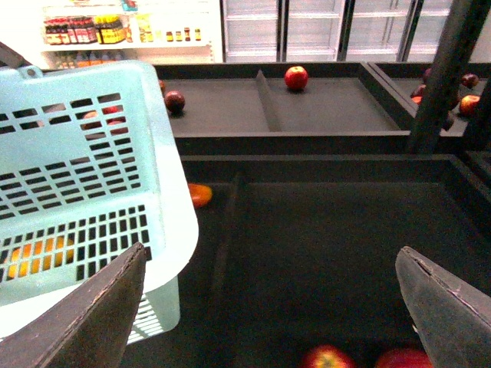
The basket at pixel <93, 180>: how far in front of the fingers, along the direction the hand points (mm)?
285 millimeters
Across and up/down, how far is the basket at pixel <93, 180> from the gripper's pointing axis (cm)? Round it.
left 22 centimeters and down 13 centimeters
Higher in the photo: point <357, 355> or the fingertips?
the fingertips
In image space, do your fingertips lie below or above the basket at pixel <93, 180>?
below
